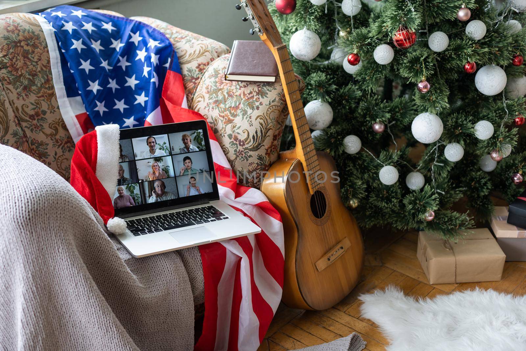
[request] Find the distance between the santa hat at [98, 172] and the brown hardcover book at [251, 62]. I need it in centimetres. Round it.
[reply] 58 cm.
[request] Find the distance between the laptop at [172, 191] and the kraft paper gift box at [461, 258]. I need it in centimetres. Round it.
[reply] 100 cm.
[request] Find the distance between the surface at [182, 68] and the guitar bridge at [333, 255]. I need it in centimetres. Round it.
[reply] 80 cm.
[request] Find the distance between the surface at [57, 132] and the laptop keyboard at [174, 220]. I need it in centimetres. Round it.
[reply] 50 cm.
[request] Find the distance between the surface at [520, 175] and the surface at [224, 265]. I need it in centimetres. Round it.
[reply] 109 cm.
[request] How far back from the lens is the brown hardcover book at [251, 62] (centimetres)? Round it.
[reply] 214 cm.
